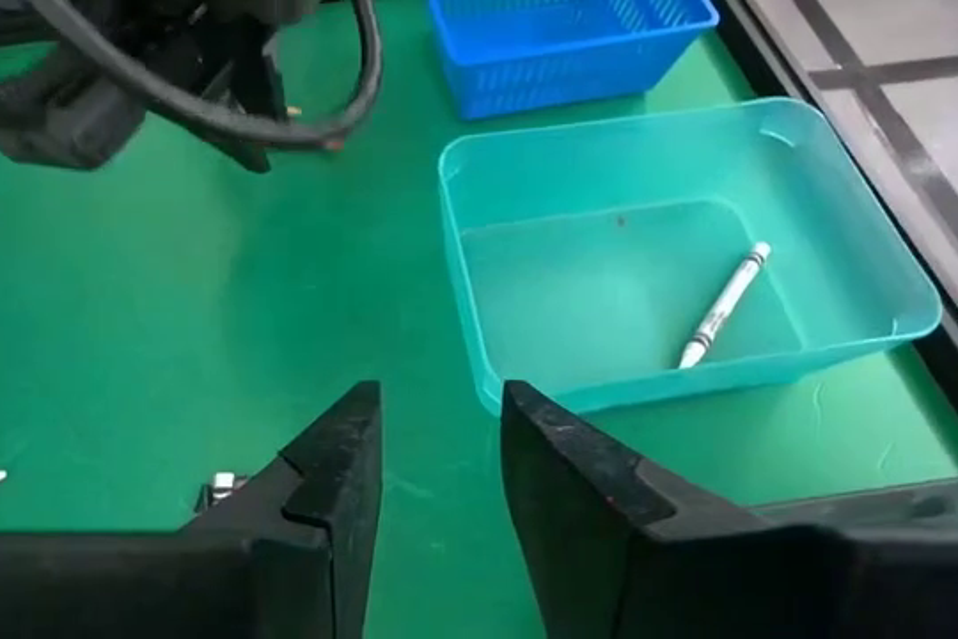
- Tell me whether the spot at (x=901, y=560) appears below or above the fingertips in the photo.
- The spot at (x=901, y=560) appears below the fingertips in the photo.
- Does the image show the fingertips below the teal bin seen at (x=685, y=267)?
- Yes.
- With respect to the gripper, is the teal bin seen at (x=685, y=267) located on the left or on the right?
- Right, as far as I can tell.
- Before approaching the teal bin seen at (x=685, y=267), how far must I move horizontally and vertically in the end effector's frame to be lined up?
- It's 5.7 inches to the right and 1.1 inches down in the gripper's frame.
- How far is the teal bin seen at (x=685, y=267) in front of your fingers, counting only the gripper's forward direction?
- I'd say 7.9 inches.
